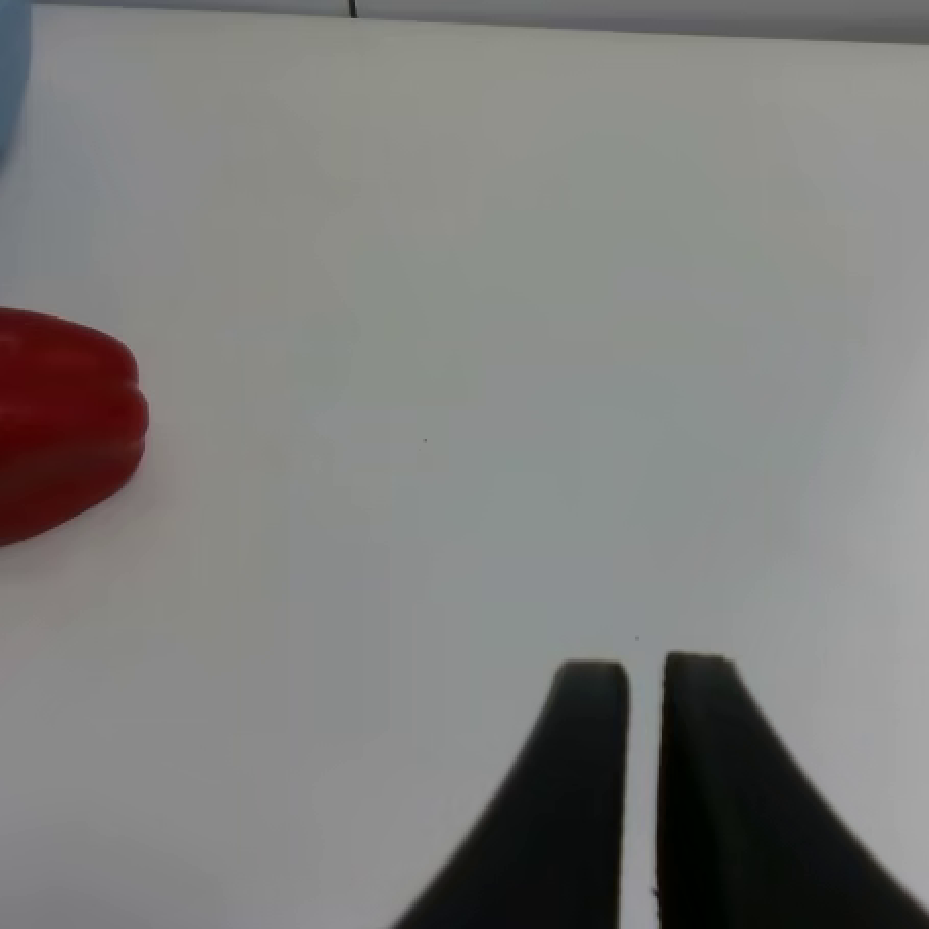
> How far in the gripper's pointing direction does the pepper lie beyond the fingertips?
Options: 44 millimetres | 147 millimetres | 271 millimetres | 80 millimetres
271 millimetres
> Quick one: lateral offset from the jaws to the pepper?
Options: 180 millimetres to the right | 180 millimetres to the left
180 millimetres to the left
